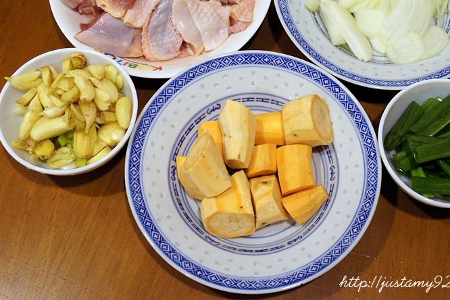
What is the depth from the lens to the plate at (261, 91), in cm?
60.4
